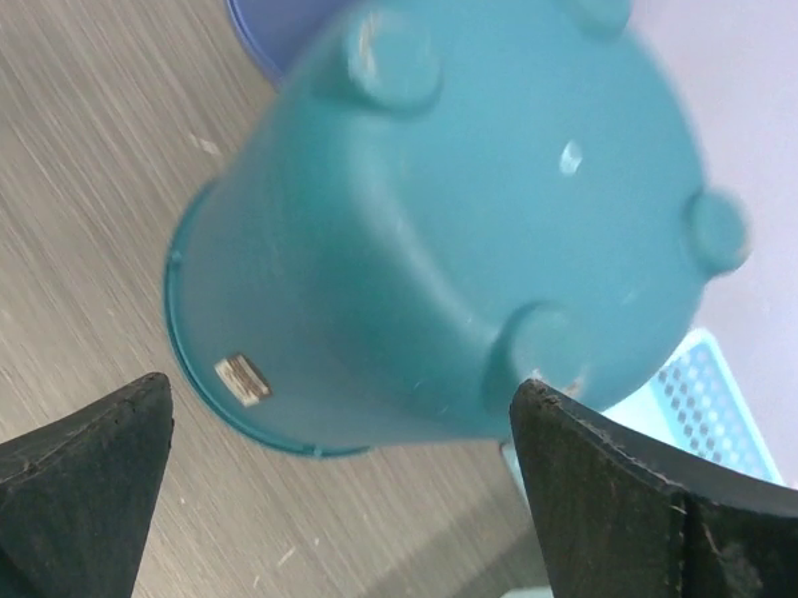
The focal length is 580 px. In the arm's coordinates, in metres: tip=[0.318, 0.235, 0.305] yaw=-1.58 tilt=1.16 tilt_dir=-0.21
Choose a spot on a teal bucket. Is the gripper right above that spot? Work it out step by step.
Teal bucket: at (459, 235)
Going straight down, the gripper lands at: (179, 434)
Gap right in the image ≈ 0.050 m
Gap up in the image ≈ 0.055 m
Image right, in the arm's axes = (cos(yaw), sin(yaw)) = (cos(-1.58), sin(-1.58)) = (-0.009, -1.000)
Image up, in the arm's axes = (-sin(yaw), cos(yaw)) = (1.000, -0.009)
Move = gap right · image right + gap up · image up = 0.050 · (-0.009, -1.000) + 0.055 · (1.000, -0.009) = (0.055, -0.050) m
Goal = tip + move = (0.318, 0.235) + (0.055, -0.050) = (0.373, 0.185) m
Distance to move = √(0.055² + (-0.050)²) = 0.074 m
Lined up (within 0.02 m)? 0.074 ≥ 0.02, so no
